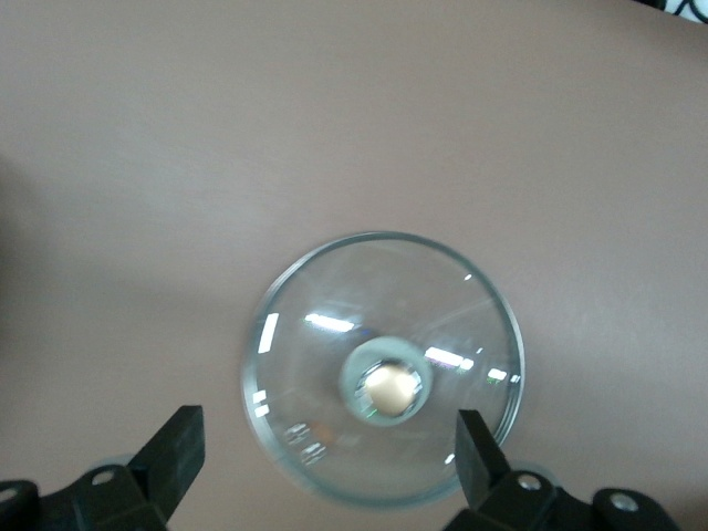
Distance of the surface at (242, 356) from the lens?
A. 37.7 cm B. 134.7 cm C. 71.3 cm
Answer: A
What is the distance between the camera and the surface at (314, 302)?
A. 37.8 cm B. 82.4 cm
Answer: A
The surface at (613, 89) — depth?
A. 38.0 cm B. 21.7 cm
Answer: A
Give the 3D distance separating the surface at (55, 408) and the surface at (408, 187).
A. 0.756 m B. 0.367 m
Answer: B
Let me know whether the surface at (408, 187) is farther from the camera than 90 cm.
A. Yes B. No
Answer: B
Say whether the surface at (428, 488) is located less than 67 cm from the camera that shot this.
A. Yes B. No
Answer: A
